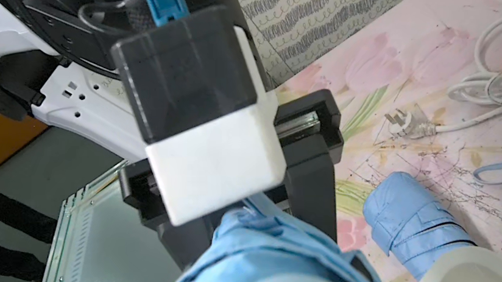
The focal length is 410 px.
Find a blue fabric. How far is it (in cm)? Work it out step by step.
Position in the image: (416, 229)
Edge pixels: (389, 252), (439, 202)
Size in the image = √((439 - 389)² + (252 - 202)²) = 71 px
Actual size ≈ 7.1 cm
Depth = focal length × actual size / size in the image = 410 × 7.1 / 71 = 41.0 cm
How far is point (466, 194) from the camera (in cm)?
45.5
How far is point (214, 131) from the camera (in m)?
0.102
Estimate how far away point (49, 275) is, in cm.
83.6
